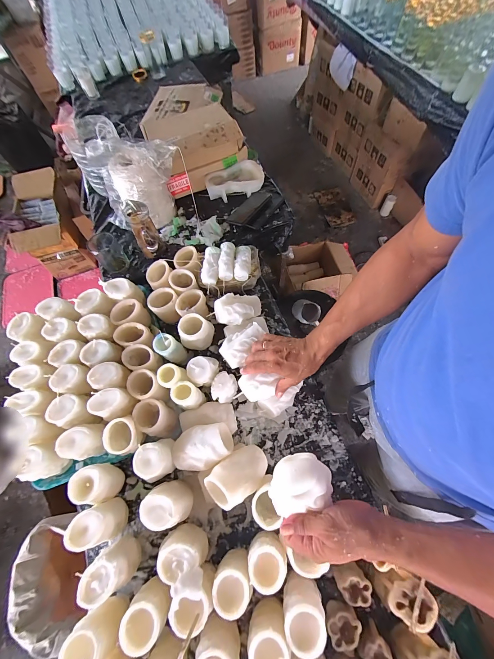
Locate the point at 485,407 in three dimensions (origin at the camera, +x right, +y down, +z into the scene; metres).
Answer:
(0.195, 0.064, 0.212)

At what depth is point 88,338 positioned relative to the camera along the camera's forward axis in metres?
0.614

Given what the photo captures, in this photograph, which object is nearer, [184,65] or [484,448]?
[484,448]

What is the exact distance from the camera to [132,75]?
115.6cm

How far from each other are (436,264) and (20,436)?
0.813m

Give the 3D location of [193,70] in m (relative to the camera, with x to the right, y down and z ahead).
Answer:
(-0.244, -1.173, 1.183)

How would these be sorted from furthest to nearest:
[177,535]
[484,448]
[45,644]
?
[45,644] → [177,535] → [484,448]

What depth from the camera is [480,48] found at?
1.047 m

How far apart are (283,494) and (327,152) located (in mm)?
2287

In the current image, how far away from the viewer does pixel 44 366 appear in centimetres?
58.7

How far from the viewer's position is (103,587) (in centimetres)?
41.6

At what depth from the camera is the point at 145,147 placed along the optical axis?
644 millimetres

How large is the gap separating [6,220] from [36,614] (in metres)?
1.564

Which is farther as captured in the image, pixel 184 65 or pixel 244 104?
pixel 244 104

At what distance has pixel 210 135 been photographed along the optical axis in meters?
0.723

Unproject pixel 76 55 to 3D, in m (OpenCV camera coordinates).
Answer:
(-0.732, -1.176, 1.121)

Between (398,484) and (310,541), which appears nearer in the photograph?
(310,541)

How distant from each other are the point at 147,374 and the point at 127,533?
1.043ft

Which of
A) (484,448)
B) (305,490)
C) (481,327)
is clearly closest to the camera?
(481,327)

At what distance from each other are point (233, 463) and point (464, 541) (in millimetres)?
342

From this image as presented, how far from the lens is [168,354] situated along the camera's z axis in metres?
0.590

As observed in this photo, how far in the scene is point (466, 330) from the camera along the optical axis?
214 mm

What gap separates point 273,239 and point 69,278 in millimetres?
1389
